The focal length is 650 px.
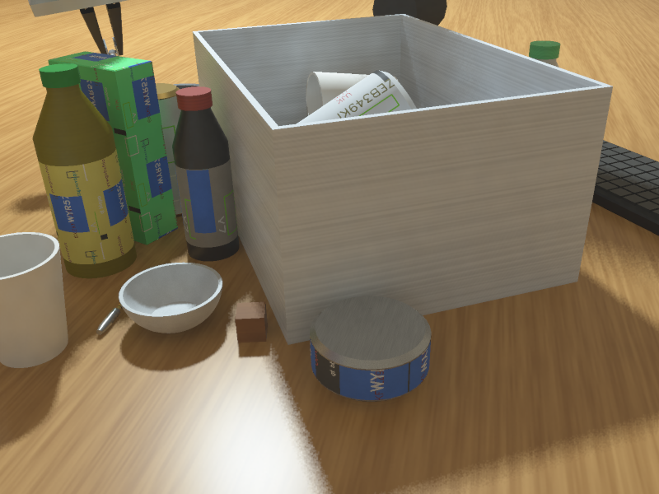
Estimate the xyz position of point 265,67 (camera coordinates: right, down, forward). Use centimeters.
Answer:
(-7.6, -21.4, 77.0)

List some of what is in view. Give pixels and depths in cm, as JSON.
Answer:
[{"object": "bottle", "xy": [82, 178], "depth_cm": 54.4}, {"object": "cube", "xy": [251, 322], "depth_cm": 48.8}, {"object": "can", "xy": [370, 348], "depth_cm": 42.9}, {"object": "plug", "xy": [109, 319], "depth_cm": 51.8}]

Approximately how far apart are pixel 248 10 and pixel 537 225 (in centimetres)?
168.9

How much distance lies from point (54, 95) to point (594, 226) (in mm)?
518

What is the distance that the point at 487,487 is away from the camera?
369mm

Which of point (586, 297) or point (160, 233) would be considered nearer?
point (586, 297)

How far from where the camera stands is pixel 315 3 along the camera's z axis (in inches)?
81.73

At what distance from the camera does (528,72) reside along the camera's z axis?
568mm

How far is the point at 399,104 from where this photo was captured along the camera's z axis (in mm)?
565

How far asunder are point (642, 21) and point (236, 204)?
1.439m

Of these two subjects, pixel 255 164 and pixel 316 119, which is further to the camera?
pixel 316 119

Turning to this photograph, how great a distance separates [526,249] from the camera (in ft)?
1.725

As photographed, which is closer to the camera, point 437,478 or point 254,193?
point 437,478

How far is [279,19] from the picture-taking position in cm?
182.6

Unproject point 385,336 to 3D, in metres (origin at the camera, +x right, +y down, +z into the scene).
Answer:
(0.038, 0.061, 0.441)

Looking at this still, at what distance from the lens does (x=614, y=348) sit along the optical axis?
47.8 cm

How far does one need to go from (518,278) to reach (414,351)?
0.156 meters

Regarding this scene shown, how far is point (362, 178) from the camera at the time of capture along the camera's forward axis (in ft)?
1.470
